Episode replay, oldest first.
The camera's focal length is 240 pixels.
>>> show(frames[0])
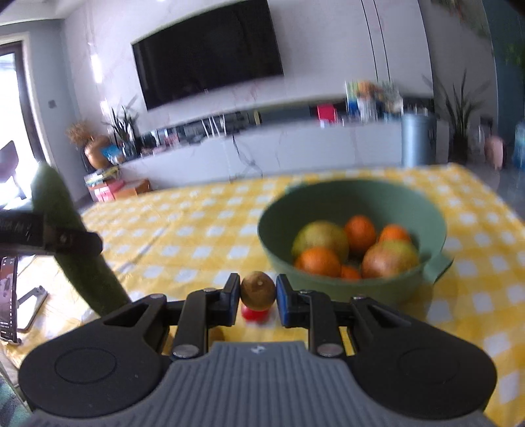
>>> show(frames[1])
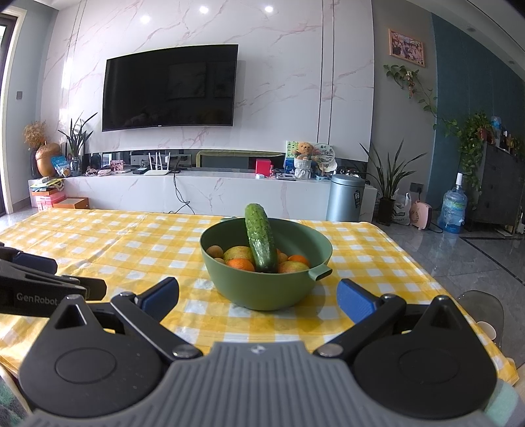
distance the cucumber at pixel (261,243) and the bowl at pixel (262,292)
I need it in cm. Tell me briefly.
It's about 8.0cm.
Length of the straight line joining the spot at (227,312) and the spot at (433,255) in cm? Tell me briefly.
Around 167.1cm, point to point.
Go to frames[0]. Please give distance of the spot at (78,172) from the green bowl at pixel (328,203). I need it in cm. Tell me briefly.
Around 296.0cm, point to point.
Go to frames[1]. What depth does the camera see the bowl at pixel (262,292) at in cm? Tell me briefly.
28.9cm from the camera.
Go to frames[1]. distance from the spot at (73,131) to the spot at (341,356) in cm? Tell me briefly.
Looks like 268.3cm.
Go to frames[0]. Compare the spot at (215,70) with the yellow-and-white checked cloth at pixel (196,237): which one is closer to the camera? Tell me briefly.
Closer: the yellow-and-white checked cloth at pixel (196,237)
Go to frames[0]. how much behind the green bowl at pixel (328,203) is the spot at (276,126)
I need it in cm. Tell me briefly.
Depth difference is 141.6cm.
